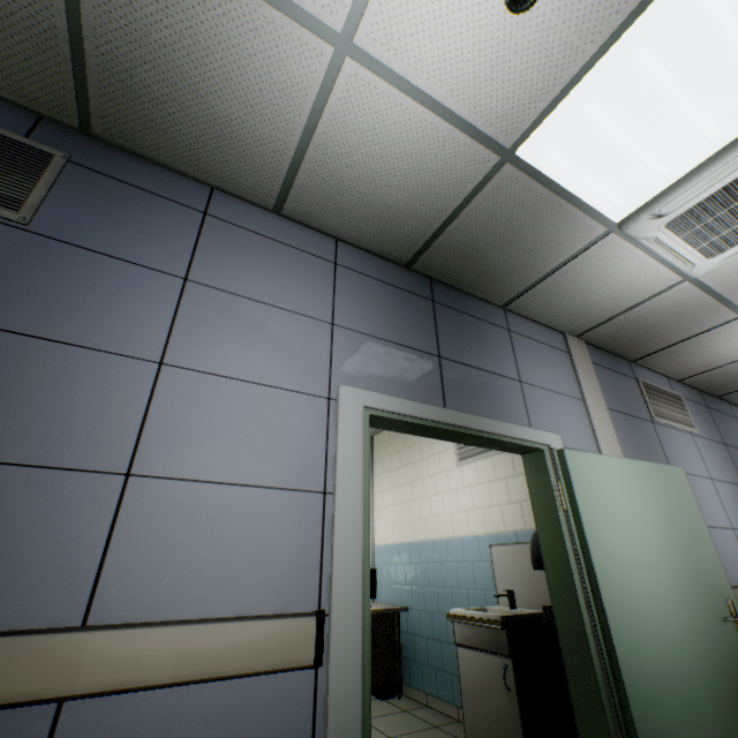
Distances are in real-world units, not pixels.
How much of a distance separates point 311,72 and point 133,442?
5.87 feet

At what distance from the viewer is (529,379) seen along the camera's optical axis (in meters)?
3.00

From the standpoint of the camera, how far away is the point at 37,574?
1184mm

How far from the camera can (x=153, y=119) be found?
185cm

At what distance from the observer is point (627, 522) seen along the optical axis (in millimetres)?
2605

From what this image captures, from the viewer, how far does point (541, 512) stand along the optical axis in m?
2.61

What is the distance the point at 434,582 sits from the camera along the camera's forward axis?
14.0ft

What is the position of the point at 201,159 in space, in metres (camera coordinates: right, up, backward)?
(-0.93, 1.16, -2.04)

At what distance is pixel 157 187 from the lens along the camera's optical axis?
2.02 meters

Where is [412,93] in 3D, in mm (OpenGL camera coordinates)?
(208, 1320, -1771)

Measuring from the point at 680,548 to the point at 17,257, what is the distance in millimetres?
4329

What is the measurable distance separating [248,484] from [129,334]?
0.84 m

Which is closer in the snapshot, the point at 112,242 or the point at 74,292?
the point at 74,292

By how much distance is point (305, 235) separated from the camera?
2422 mm

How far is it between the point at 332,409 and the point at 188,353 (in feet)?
2.47

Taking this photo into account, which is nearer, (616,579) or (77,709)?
(77,709)

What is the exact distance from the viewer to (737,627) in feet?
8.48

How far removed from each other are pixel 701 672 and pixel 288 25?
4169 millimetres

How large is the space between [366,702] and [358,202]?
2499 mm

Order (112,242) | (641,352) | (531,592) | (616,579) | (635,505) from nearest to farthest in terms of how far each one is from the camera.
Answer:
(112,242) < (616,579) < (635,505) < (531,592) < (641,352)

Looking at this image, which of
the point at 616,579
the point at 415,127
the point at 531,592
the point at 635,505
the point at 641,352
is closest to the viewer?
the point at 415,127

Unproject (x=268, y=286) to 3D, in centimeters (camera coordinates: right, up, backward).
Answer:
(-58, 47, -211)

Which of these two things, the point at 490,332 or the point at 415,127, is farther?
the point at 490,332
